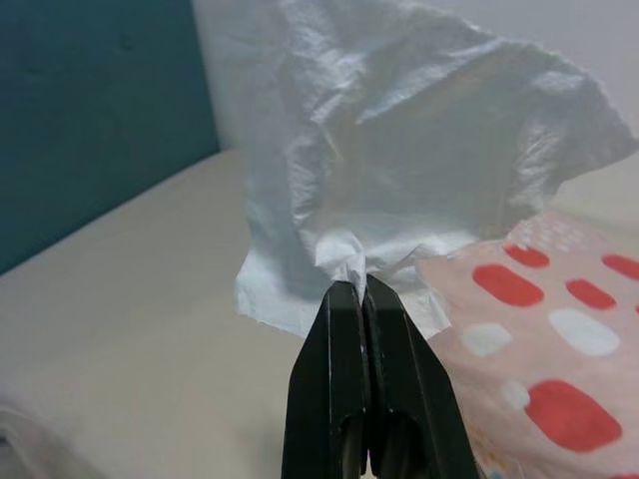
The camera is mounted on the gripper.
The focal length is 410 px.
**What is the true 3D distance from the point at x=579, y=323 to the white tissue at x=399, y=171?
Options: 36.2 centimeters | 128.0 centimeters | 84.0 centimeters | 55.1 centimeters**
36.2 centimeters

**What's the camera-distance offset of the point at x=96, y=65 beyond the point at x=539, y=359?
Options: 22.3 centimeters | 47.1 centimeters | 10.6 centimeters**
47.1 centimeters

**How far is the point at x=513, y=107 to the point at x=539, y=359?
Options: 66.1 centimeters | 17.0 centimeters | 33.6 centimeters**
33.6 centimeters

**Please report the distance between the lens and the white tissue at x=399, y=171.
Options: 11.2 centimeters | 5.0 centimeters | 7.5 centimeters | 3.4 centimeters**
11.2 centimeters

